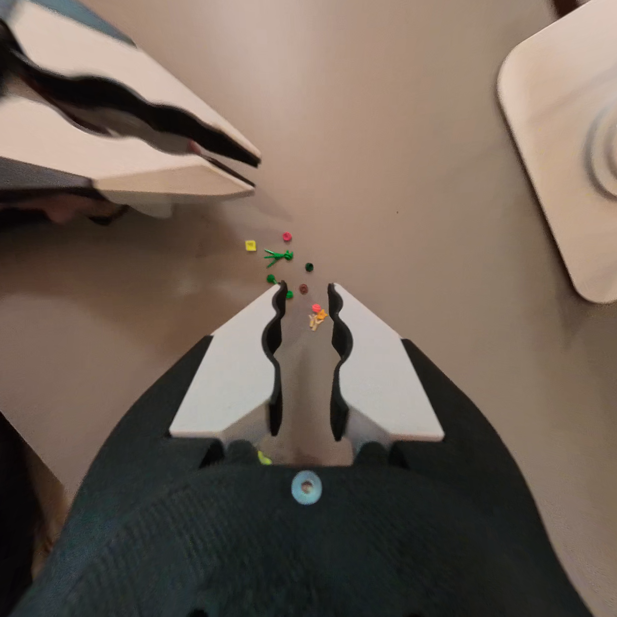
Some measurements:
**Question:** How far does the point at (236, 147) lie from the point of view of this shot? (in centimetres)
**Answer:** About 12.6 cm from the camera.

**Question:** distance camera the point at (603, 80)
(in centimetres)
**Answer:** Approximately 20.2 cm.

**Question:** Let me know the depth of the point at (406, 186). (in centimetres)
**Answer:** It's about 21.8 cm away.

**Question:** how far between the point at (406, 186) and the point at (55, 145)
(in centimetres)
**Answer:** Roughly 21.9 cm in a straight line.

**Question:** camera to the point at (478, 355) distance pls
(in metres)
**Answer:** Somewhere near 0.243 m.

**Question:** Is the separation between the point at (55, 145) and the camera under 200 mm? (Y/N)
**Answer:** Y

